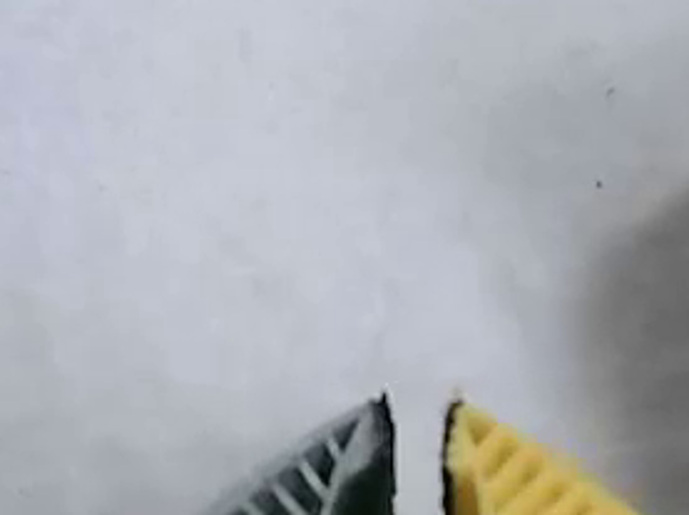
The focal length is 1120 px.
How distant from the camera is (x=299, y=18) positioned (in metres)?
0.25

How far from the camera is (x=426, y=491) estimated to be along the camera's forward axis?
0.615ft

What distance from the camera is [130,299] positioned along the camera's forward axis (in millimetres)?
226

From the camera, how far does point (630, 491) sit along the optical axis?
0.18 meters

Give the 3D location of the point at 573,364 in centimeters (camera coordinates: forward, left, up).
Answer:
(19.0, -3.9, -1.8)

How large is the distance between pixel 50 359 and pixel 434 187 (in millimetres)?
81

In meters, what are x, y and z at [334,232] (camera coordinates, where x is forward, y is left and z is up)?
(0.219, 0.002, 0.005)

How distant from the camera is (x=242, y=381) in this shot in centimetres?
20.9

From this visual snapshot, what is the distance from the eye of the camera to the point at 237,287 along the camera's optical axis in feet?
0.72

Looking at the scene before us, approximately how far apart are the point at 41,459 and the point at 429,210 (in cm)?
8.5

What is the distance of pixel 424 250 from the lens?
0.21m

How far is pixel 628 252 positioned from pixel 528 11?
6.1 cm

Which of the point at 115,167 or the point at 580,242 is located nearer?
the point at 580,242

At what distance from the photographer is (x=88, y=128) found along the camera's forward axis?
25.1 centimetres

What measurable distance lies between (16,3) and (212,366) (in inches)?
4.55

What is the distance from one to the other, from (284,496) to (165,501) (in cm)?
9.5

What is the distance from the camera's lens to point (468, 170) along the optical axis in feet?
0.71

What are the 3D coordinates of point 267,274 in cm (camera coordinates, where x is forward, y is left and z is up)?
(21.9, 1.5, -0.3)

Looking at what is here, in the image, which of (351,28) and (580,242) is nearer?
(580,242)

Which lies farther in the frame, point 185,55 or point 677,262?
point 185,55

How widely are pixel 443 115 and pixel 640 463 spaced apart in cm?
8.2
